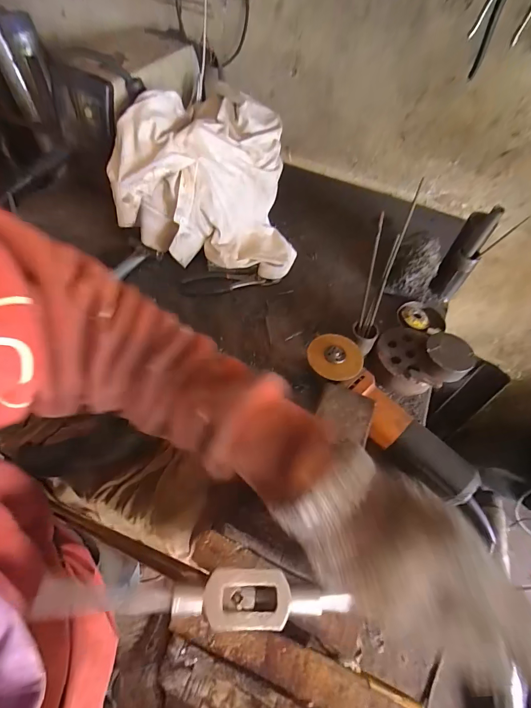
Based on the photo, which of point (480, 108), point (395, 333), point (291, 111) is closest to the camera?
point (395, 333)

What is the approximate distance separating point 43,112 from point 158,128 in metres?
0.683

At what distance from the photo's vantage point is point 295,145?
34.34 inches

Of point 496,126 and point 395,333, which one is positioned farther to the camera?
point 496,126

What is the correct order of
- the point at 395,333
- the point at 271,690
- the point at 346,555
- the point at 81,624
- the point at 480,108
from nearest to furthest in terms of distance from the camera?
1. the point at 346,555
2. the point at 271,690
3. the point at 81,624
4. the point at 395,333
5. the point at 480,108

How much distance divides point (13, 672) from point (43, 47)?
1.263 meters

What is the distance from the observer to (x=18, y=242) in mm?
228

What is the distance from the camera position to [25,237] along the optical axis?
23.2 centimetres

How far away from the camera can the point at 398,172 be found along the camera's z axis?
2.774 ft

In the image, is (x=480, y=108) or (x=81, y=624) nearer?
(x=81, y=624)

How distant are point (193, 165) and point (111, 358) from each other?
1.485 ft

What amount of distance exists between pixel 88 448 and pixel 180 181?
42.6cm

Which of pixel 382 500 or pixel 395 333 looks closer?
pixel 382 500

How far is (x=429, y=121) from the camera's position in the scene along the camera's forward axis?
2.418 ft

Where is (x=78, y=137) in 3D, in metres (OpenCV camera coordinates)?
(-0.341, -0.396, 0.643)

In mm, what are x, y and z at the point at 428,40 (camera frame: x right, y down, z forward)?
(297, -570, 639)

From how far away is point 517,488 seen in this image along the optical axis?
1.227 meters

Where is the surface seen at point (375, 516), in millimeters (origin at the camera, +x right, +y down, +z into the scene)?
(60, 88, 191)

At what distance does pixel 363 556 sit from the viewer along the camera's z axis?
184mm

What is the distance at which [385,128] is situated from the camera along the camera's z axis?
2.546 ft

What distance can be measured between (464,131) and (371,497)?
831mm

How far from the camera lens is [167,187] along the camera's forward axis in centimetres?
59.2

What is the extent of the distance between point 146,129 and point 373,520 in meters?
0.637
